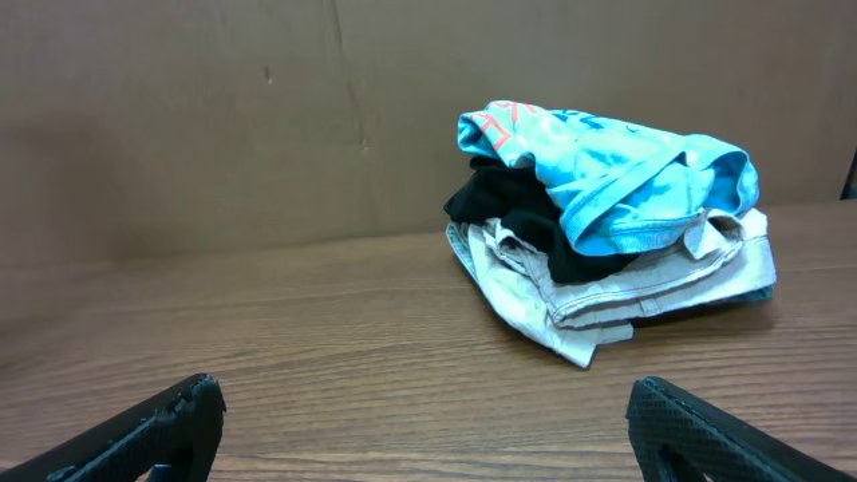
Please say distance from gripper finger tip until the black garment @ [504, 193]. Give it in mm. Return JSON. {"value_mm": 355}
